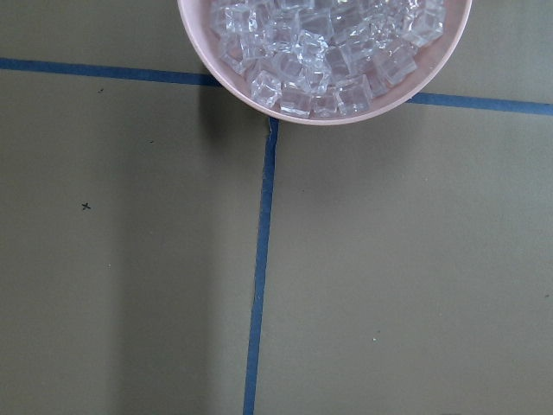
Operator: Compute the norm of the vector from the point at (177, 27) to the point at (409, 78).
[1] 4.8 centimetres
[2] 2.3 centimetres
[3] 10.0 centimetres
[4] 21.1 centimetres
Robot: [4] 21.1 centimetres
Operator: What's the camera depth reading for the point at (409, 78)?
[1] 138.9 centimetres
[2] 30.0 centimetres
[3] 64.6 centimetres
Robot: [2] 30.0 centimetres
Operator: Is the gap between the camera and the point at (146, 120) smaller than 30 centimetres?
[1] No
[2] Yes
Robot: [1] No
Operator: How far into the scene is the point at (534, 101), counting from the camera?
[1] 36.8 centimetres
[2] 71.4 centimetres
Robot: [1] 36.8 centimetres
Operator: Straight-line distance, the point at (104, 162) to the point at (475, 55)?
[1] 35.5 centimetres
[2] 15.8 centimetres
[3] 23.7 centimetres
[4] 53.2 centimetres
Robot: [1] 35.5 centimetres
